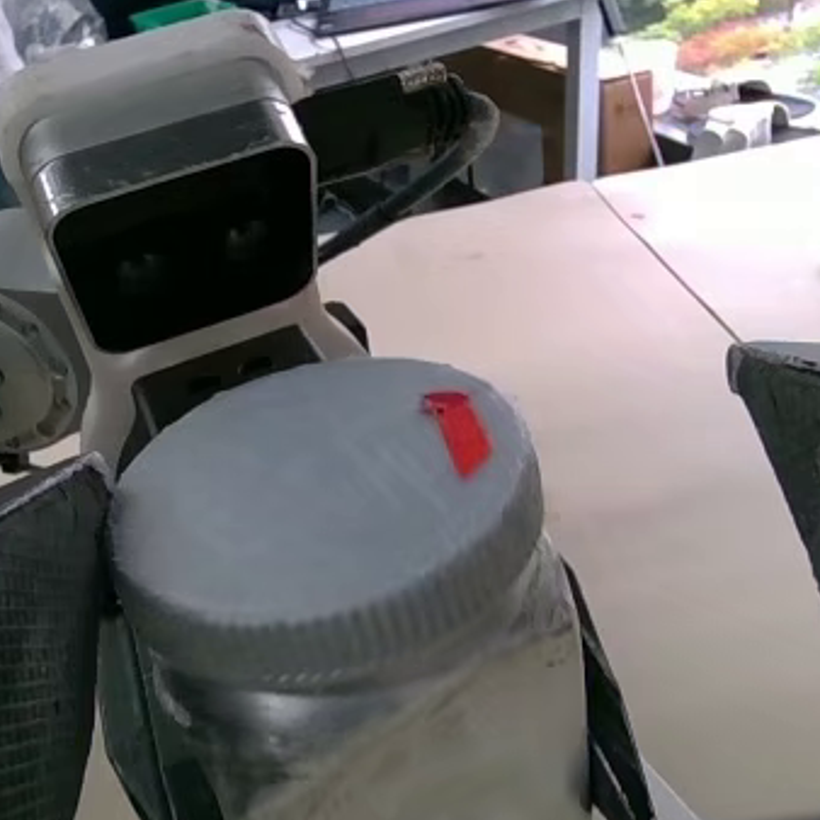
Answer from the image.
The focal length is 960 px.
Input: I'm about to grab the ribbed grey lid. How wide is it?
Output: about 4.4 cm
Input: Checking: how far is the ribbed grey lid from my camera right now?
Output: about 9.5 cm
